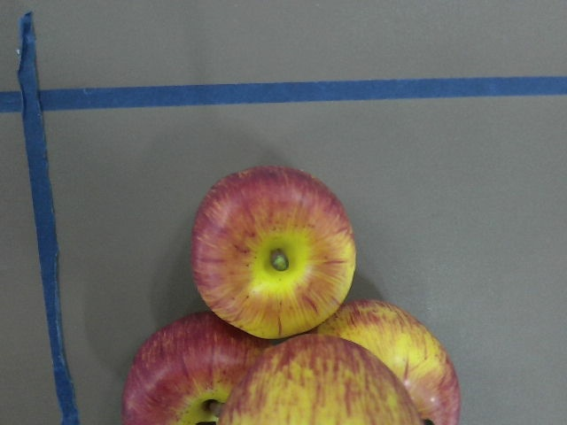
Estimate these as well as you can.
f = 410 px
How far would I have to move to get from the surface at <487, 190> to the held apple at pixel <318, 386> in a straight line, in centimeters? 15.4 centimetres.
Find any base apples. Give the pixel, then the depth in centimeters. <275, 258>, 15.6 centimetres
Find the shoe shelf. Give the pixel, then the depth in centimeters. Not in frame.
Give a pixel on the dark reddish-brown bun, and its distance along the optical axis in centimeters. Dark reddish-brown bun not found.
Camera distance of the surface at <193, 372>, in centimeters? 16.3 centimetres.
